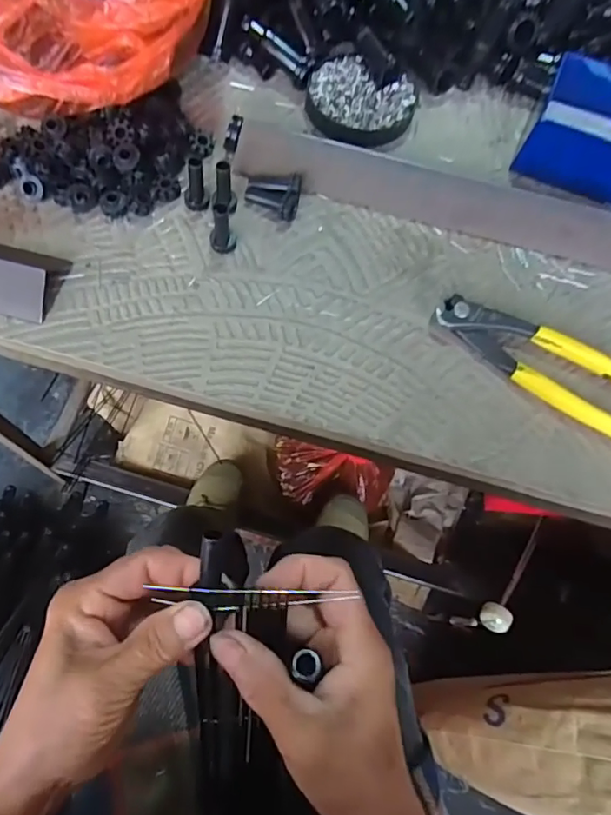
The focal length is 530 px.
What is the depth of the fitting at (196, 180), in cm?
36.5
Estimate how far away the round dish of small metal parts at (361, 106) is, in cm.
41.0
